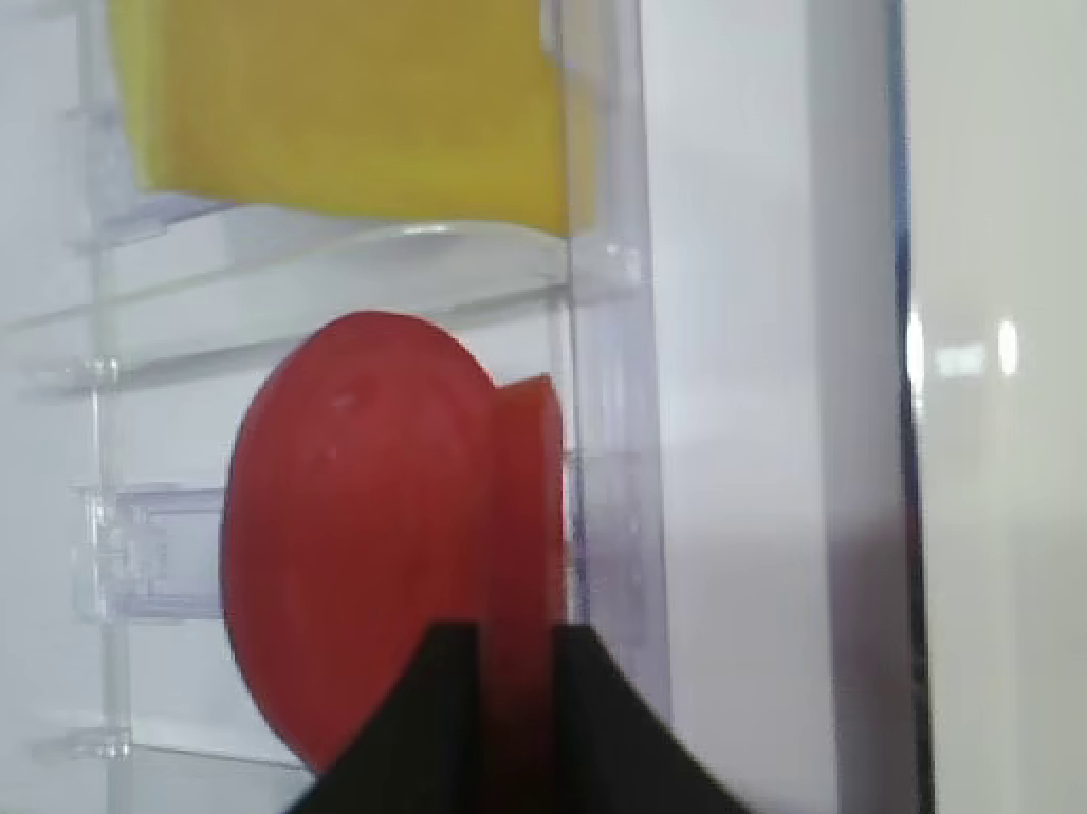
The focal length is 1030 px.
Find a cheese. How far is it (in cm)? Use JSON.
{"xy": [337, 96], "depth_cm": 17.8}
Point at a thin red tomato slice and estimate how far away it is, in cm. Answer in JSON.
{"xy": [517, 455], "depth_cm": 10.8}
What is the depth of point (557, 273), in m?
0.22
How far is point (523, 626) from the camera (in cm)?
10.1
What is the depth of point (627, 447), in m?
0.21
